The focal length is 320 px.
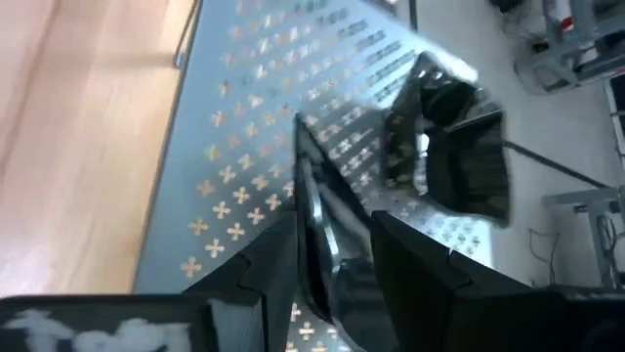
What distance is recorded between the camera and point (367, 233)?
0.138 metres

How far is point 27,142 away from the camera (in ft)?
0.748

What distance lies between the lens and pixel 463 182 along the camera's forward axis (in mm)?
209

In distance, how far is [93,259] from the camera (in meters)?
0.236

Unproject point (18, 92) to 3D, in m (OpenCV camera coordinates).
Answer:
(-0.215, -0.062, 0.231)

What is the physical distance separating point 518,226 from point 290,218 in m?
2.203

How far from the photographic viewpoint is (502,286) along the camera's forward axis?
0.060 m

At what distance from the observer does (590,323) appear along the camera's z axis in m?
0.035

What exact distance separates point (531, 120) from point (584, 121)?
1088 mm

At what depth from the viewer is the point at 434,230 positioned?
201 mm

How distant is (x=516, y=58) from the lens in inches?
92.87

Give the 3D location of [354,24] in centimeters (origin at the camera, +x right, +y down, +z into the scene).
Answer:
(2.9, -9.9, 20.5)

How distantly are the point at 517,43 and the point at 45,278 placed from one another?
3045mm

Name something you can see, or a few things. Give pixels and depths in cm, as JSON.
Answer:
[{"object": "glossy black mini plate", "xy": [322, 235], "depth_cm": 12.2}]

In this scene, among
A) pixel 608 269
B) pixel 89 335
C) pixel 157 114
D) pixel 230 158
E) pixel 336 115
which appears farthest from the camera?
pixel 608 269

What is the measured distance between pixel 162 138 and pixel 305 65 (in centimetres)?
16.8

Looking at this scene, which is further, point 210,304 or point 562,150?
point 562,150

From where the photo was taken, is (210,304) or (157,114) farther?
(157,114)
